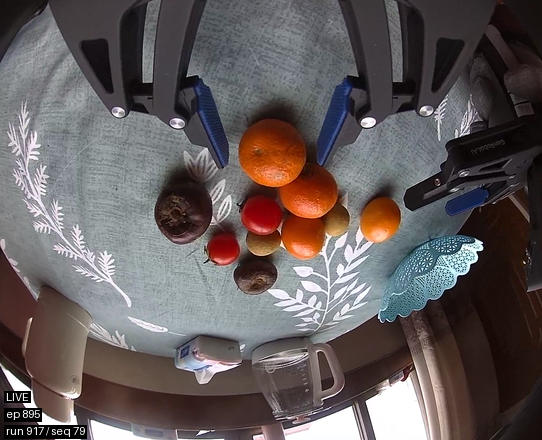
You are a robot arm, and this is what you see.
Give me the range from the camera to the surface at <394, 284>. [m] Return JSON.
{"value_m": 0.237}

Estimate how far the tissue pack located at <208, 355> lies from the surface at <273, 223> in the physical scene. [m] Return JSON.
{"value_m": 0.302}

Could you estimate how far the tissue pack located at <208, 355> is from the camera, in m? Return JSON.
{"value_m": 0.295}

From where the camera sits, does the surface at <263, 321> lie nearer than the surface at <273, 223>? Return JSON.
{"value": false}

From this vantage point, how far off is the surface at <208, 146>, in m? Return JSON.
{"value_m": 0.093}

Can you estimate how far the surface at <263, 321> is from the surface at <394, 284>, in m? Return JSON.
{"value_m": 0.204}

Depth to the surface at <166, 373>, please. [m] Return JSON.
{"value_m": 0.395}

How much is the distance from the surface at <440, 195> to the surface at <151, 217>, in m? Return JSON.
{"value_m": 0.220}

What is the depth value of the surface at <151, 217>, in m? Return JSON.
{"value_m": 0.149}

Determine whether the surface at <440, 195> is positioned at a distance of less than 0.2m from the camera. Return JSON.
{"value": true}

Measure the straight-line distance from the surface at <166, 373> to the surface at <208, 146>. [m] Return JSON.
{"value_m": 0.614}

